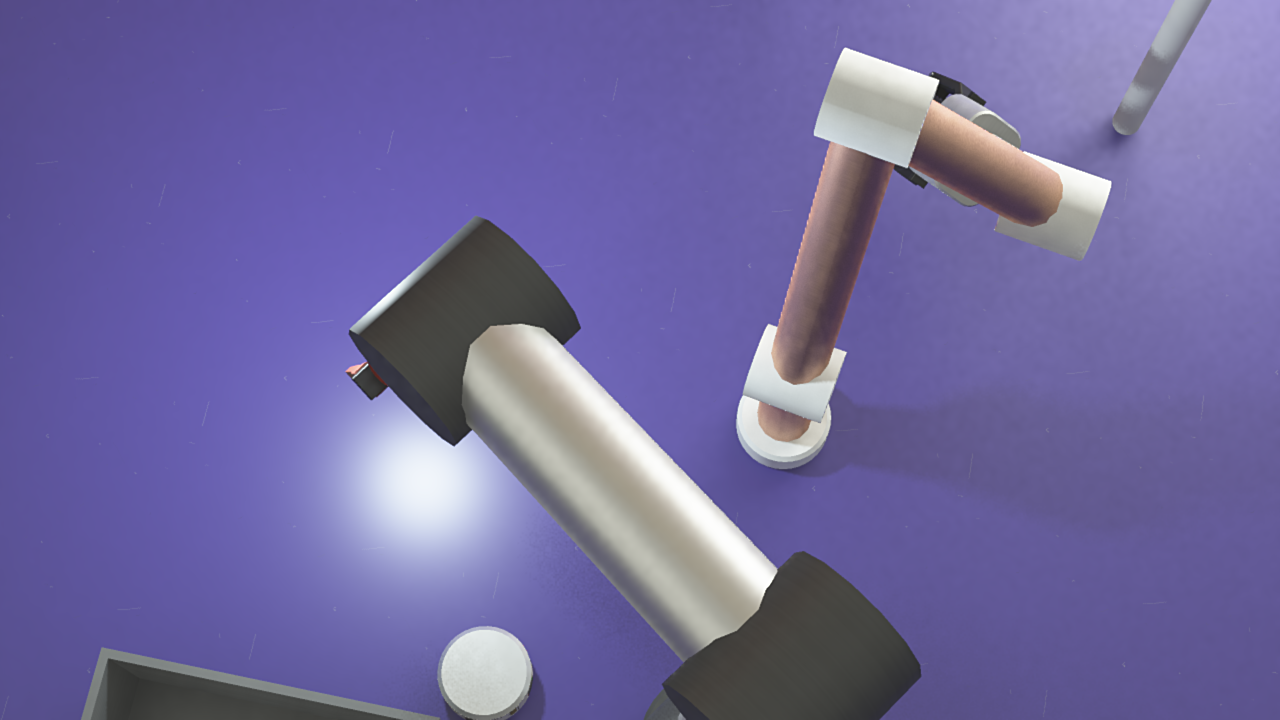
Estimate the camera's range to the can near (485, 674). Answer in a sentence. It's 6.1 ft away.
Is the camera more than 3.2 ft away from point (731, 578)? yes
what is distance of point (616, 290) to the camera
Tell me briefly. 6.6 ft, roughly.
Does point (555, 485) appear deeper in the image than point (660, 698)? no
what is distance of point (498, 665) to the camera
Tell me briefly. About 6.1 ft.
